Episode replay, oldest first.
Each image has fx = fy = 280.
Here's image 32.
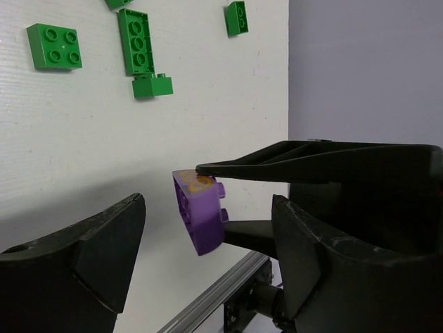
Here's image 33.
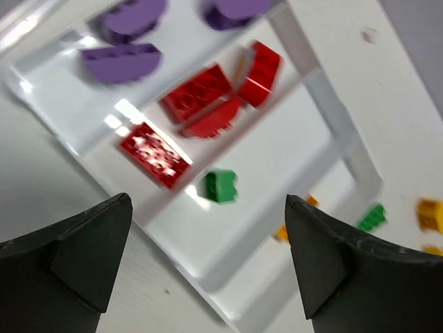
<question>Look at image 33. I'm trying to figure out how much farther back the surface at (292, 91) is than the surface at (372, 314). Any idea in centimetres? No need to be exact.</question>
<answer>Roughly 27 cm.</answer>
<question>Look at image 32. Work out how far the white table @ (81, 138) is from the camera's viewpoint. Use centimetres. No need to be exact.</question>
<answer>Somewhere near 26 cm.</answer>
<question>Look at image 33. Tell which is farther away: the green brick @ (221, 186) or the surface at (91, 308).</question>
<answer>The green brick @ (221, 186) lies farther out.</answer>
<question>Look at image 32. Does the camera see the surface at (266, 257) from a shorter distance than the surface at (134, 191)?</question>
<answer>No.</answer>
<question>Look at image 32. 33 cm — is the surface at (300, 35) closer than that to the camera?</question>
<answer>No.</answer>
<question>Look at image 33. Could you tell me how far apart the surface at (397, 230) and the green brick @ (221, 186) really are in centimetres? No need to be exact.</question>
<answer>Around 36 cm, point to point.</answer>
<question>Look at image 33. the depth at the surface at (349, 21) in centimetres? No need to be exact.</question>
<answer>Close to 38 cm.</answer>
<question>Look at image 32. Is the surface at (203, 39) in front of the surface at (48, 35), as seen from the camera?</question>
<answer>No.</answer>
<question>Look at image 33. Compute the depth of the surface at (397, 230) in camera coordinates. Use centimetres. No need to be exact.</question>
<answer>Somewhere near 46 cm.</answer>
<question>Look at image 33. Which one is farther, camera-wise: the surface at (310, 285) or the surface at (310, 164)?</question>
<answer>That would be the surface at (310, 164).</answer>
